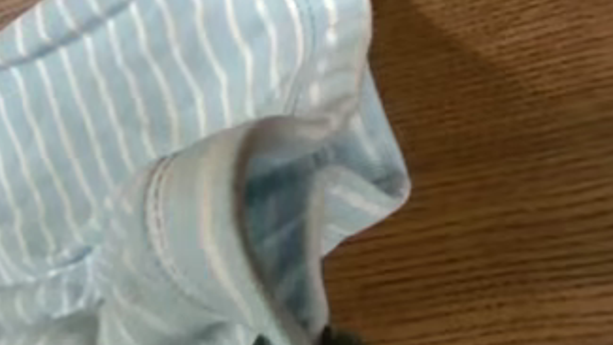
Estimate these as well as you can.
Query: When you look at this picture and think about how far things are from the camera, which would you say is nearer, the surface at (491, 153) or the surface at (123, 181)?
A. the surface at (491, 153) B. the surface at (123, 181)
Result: A
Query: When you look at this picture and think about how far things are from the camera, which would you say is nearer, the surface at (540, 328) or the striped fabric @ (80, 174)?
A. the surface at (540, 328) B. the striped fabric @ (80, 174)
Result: A
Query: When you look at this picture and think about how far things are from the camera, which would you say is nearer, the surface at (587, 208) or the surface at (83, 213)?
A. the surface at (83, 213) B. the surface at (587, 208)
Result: B
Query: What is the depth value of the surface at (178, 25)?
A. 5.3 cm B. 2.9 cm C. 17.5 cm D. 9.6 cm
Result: C
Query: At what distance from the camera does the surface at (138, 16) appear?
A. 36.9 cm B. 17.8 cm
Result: B
